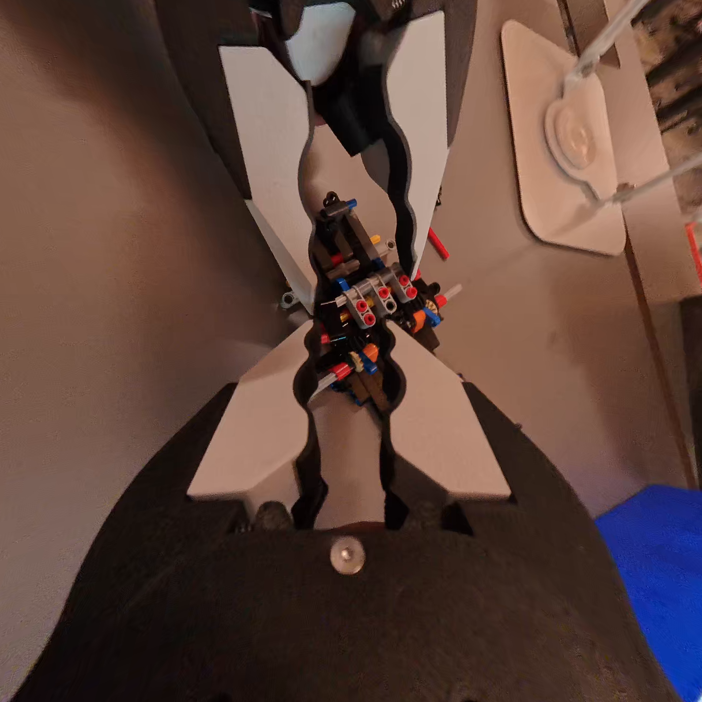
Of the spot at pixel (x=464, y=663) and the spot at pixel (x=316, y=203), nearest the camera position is the spot at pixel (x=464, y=663).
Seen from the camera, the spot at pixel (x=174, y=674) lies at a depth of 38 mm.
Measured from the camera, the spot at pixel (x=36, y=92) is 138 mm away.
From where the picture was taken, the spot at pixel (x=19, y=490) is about 120 mm away.
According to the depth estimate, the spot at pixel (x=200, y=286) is 157 mm from the camera.
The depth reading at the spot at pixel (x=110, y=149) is 147 mm.
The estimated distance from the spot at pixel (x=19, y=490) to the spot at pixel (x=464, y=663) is 171 mm.
